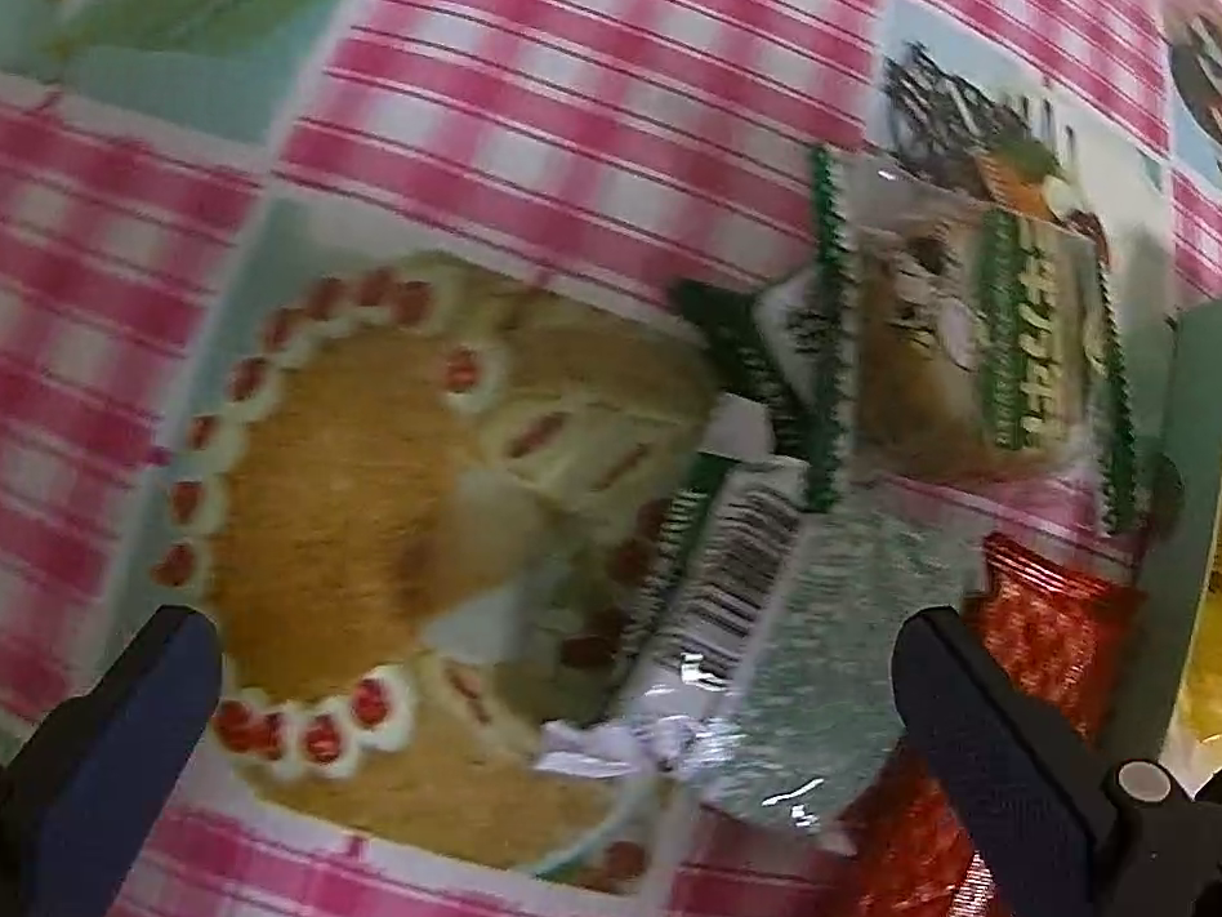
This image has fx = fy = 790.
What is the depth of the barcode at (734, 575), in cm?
12.5
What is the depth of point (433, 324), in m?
0.15
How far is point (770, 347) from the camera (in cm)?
14.3
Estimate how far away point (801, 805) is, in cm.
11.9
